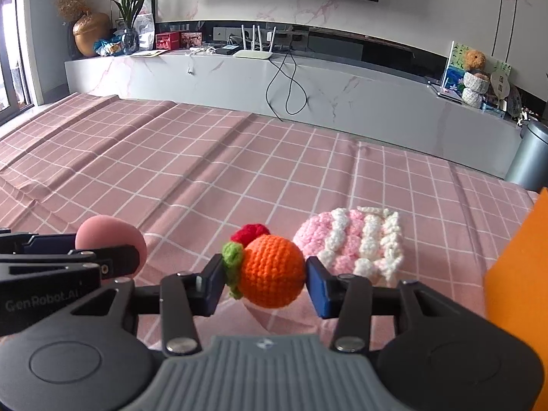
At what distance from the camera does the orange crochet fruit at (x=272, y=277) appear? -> About 12.3cm.
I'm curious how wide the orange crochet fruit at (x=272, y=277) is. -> About 3.0cm.
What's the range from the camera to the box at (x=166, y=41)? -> About 157.9cm.
